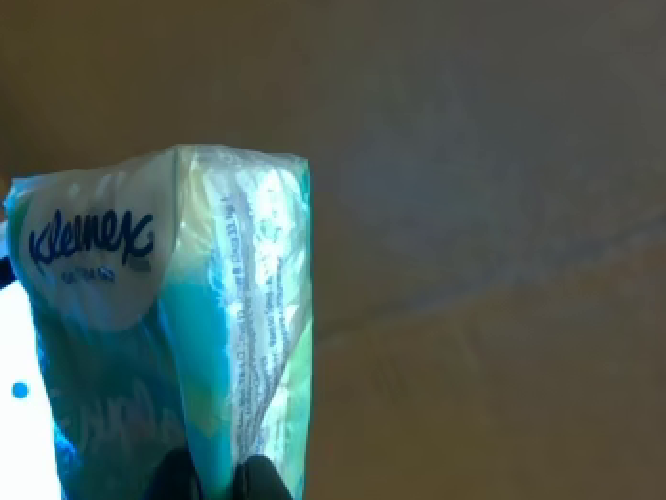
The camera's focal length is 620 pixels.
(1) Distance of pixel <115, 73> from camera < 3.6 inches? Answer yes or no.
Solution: no
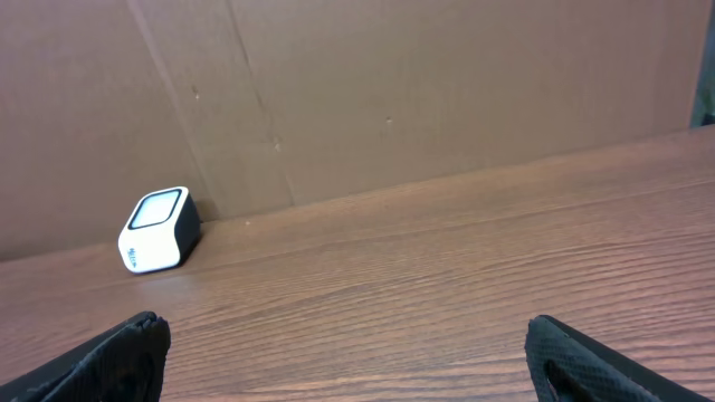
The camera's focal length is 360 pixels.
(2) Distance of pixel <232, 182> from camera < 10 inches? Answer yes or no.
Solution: no
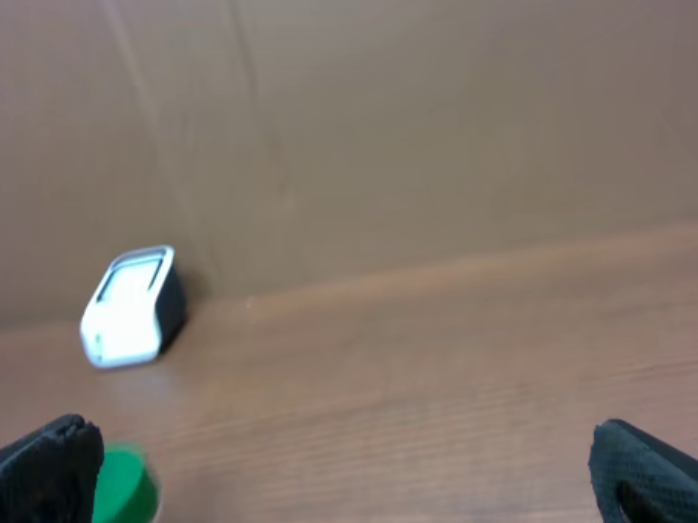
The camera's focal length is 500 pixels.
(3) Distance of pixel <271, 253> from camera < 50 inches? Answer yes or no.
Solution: yes
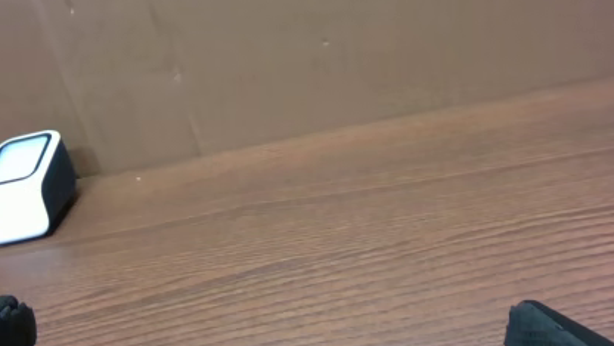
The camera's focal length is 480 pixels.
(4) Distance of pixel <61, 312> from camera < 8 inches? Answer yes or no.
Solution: no
